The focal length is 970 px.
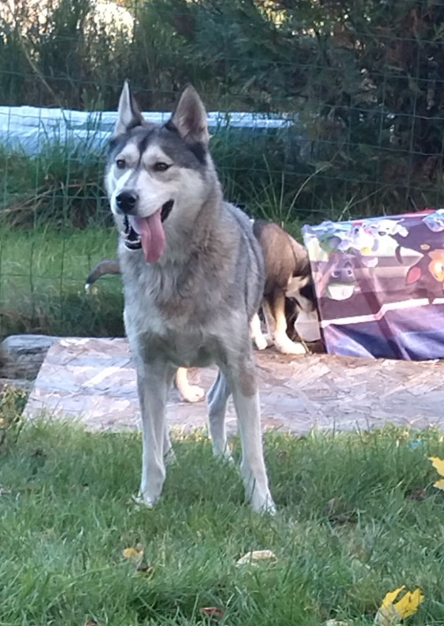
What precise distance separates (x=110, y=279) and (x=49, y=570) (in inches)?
158

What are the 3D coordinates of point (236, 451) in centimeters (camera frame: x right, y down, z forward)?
(6, 59, 416)

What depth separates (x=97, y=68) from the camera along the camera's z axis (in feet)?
29.1

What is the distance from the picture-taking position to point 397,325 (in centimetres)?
595

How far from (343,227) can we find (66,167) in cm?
260

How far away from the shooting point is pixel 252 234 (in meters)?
4.44

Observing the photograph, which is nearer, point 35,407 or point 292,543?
point 292,543

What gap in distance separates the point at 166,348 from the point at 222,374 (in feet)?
0.82

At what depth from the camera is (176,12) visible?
8.05 metres

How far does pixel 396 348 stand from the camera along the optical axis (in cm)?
593

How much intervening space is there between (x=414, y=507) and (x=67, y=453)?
1.43 meters

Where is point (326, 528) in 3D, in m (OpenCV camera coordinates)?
(0.34, 0.70, 3.16)

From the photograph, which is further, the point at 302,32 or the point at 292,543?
the point at 302,32

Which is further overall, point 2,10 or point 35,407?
point 2,10

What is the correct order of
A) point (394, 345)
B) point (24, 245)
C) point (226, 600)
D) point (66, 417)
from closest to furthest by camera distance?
point (226, 600)
point (66, 417)
point (394, 345)
point (24, 245)

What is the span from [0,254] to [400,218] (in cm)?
277

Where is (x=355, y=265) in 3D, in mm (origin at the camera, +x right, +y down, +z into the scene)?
(821, -293, 5963)

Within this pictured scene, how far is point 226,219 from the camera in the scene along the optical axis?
3.89m

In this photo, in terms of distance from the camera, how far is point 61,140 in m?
8.03

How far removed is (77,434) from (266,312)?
7.14 feet

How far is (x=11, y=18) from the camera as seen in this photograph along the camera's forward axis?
9.22 metres

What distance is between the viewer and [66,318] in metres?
6.37

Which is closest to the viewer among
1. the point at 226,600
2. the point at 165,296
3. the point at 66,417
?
the point at 226,600
